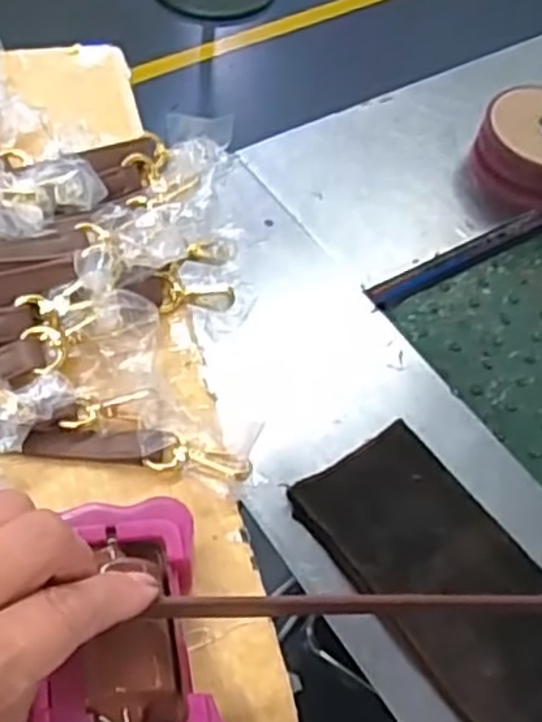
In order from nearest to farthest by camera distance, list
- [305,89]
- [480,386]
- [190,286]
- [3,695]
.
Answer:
1. [3,695]
2. [190,286]
3. [480,386]
4. [305,89]

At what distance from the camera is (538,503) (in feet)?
2.080

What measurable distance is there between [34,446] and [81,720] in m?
0.131

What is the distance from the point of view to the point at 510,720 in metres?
0.519

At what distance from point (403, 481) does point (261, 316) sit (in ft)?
0.650

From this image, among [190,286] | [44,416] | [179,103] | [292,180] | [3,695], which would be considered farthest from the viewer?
[179,103]

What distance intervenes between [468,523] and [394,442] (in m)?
0.083

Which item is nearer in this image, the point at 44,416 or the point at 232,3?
the point at 44,416

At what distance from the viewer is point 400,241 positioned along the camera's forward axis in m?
0.784

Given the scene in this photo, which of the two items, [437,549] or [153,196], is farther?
[437,549]

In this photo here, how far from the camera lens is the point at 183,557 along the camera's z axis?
0.306 metres

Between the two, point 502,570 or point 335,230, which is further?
point 335,230

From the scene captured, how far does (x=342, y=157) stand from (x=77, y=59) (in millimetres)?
361

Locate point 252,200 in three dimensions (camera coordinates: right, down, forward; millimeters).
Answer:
(-20, -152, 791)

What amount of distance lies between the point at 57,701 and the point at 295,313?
50.0 cm

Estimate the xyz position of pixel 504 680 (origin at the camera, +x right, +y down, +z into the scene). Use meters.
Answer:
(0.153, 0.212, 0.533)

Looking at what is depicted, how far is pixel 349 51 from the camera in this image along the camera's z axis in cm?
253.4

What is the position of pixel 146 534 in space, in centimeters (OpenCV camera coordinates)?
(-4.9, 6.8, 30.7)

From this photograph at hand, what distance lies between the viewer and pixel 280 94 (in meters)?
2.477

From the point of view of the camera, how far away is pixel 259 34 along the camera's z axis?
7.930 ft

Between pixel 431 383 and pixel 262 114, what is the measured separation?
76.51 inches

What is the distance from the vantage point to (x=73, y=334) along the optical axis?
14.75 inches

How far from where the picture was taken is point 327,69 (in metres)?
2.527
